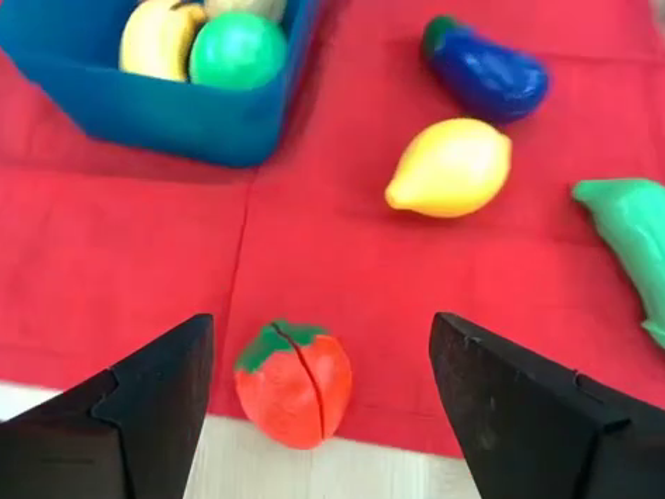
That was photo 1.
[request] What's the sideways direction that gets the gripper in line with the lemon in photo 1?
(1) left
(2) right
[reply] 2
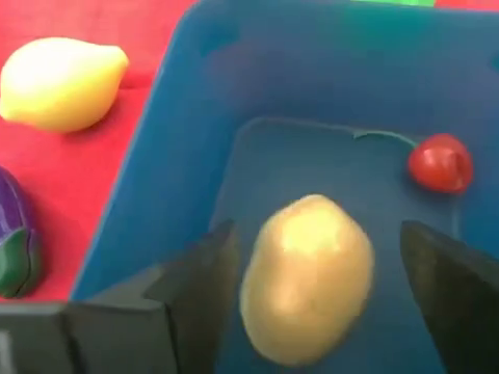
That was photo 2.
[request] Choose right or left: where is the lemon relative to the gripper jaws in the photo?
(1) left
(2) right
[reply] 1
